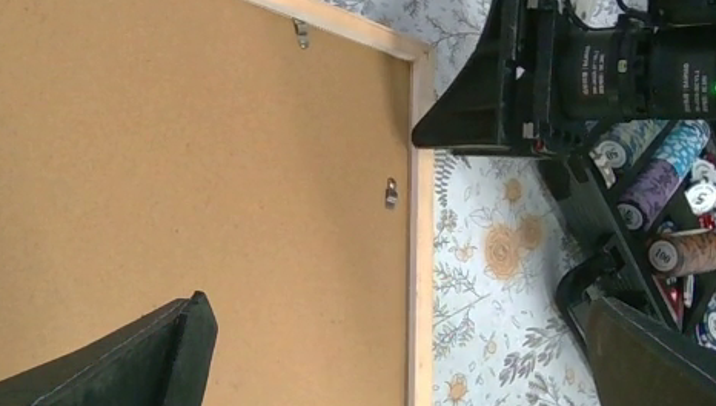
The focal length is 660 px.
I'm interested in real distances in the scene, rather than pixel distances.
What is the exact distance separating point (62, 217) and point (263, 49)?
16.3 centimetres

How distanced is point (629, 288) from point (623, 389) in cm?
47.4

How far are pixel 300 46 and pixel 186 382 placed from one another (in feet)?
1.122

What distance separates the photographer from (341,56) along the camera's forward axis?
0.466 meters

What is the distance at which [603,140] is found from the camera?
54.9 centimetres

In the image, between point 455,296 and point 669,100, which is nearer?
point 669,100

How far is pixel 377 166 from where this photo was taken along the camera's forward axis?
467 millimetres

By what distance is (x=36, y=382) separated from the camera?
0.096 meters

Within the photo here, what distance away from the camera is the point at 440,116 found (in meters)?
0.445

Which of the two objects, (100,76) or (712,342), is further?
(712,342)

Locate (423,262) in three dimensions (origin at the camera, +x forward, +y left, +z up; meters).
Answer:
(0.472, -0.048, -0.043)

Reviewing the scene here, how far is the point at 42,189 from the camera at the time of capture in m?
0.339

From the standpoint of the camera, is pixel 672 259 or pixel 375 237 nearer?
pixel 375 237

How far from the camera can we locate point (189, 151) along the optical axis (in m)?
0.388

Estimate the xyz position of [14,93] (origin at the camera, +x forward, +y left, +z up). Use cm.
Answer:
(34.1, 16.9, 5.4)

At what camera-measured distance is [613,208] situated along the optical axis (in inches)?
21.28

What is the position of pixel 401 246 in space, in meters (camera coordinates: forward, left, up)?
(0.470, -0.032, -0.031)

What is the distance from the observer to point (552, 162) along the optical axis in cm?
55.0

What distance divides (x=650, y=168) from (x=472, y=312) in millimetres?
224

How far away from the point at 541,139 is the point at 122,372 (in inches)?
13.36

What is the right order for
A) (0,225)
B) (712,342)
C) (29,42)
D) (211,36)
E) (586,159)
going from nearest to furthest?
(0,225) → (29,42) → (211,36) → (586,159) → (712,342)

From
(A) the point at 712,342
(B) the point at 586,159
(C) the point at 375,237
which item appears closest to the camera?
(C) the point at 375,237

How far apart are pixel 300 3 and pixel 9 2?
0.551 feet
